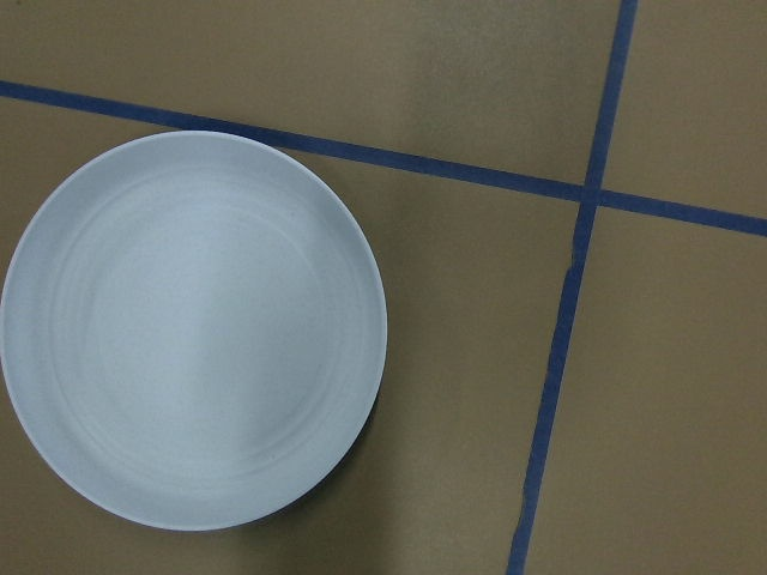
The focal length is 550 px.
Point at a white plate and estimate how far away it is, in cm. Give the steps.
Location: (193, 322)
Endpoints: (192, 132), (192, 530)
Apparent size = 530 − 132 = 398 px
True size ≈ 22.7 cm
Distance = focal length × true size ÷ apparent size = 550 × 22.7 ÷ 398 = 31.4 cm
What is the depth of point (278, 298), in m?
0.336
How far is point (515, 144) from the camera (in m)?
0.335
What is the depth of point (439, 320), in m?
0.336
